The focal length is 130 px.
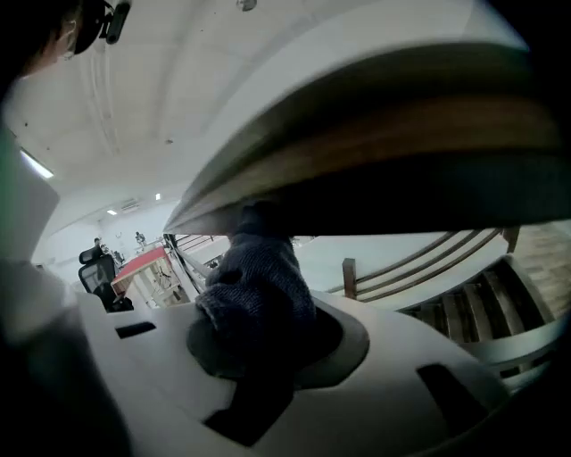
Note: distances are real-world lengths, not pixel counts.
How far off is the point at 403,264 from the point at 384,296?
56.0cm

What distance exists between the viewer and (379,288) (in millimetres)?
1435

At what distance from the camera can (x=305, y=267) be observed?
2159mm

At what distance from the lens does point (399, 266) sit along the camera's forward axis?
3.960 ft

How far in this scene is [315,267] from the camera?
6.651 ft

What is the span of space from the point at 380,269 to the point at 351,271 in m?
0.364

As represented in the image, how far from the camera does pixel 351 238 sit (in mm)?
1530

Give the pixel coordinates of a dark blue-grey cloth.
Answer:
[260,286]

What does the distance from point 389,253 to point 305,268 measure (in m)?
1.281

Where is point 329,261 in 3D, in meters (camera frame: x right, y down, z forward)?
(0.637, 0.525, 1.834)

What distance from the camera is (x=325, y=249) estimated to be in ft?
5.965

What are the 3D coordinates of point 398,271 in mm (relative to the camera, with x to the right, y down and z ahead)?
(1302, 536, 1235)

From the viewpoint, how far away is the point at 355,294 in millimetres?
1638

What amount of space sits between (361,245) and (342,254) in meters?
0.304

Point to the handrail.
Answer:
[402, 151]

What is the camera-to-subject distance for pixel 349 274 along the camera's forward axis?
5.174ft
